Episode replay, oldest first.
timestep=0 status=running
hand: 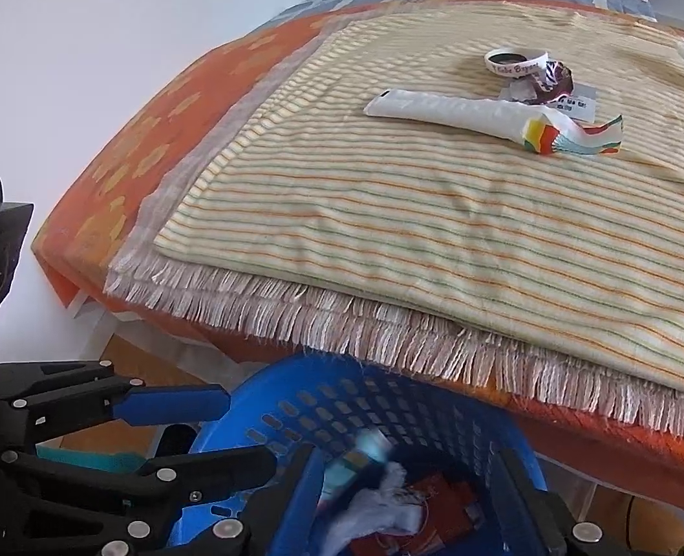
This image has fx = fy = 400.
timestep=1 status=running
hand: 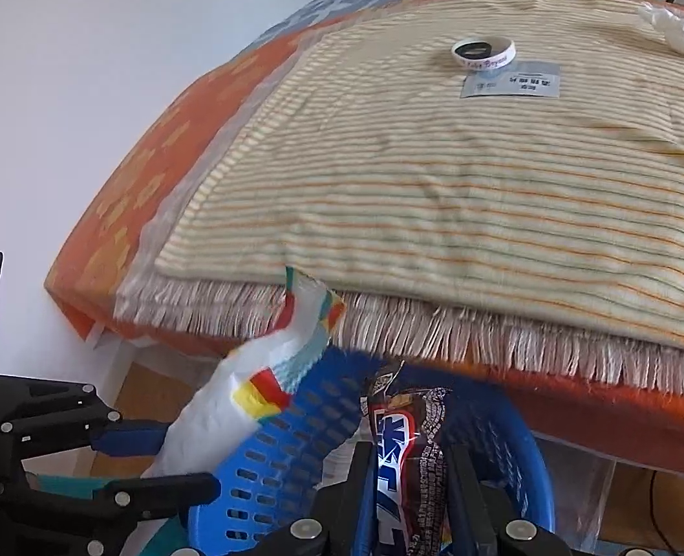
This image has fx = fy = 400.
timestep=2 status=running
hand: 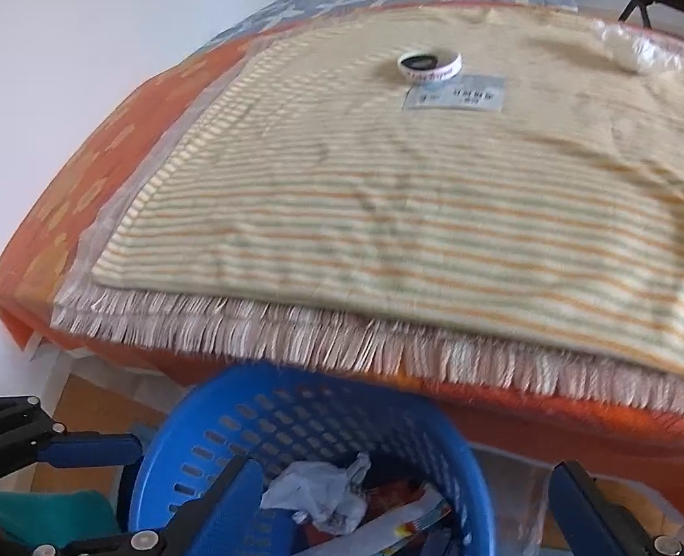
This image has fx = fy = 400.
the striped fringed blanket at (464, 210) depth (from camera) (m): 0.214
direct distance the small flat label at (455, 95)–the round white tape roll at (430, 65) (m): 0.059
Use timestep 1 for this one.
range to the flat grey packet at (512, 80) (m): 0.273
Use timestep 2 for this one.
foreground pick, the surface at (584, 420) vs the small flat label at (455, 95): surface at (584, 420)
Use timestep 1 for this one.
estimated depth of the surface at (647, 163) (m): 0.178
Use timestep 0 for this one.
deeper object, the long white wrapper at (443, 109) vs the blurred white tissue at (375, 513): blurred white tissue
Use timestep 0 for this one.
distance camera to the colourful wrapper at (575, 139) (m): 0.209
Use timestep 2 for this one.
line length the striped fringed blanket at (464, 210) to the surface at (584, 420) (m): 0.128
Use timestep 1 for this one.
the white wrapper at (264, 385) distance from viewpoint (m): 0.158
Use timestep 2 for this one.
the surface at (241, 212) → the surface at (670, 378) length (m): 0.277
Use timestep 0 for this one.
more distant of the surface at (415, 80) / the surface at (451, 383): surface at (415, 80)
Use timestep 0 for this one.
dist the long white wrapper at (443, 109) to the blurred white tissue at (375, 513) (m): 0.377
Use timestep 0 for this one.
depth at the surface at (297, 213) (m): 0.268
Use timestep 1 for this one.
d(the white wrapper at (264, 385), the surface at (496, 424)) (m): 0.130
